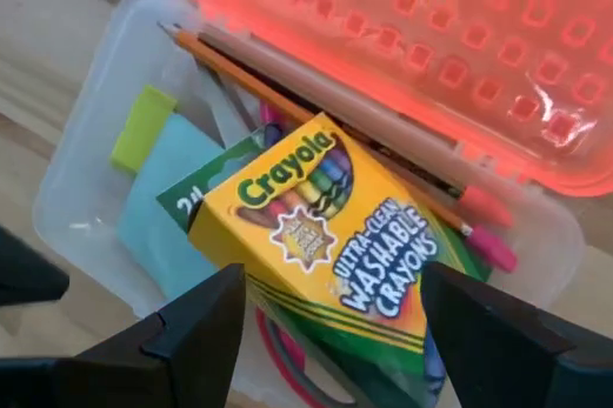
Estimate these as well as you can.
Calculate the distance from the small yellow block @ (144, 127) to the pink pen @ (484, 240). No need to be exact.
17 centimeters
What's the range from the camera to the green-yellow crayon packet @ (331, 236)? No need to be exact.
13 centimeters
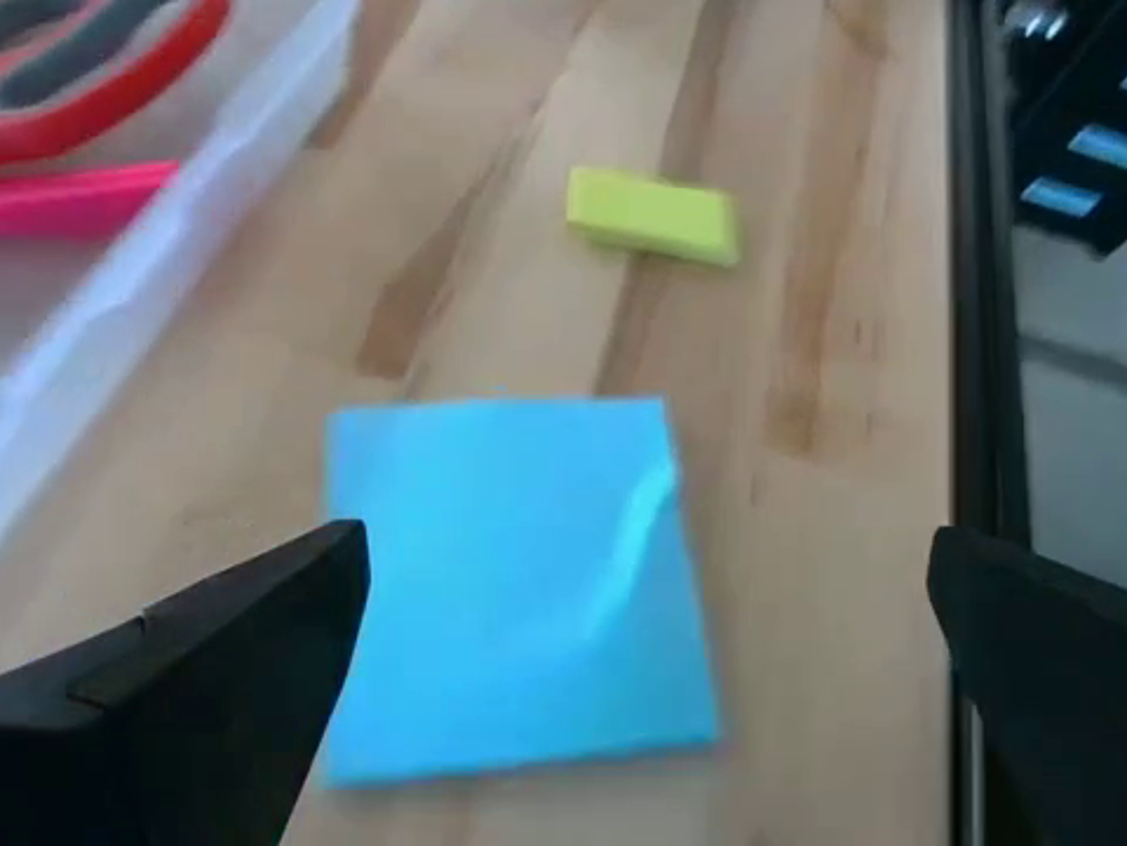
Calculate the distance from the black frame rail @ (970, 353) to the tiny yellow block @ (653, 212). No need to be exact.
10 centimeters
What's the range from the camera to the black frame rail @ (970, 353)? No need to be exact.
22 centimeters
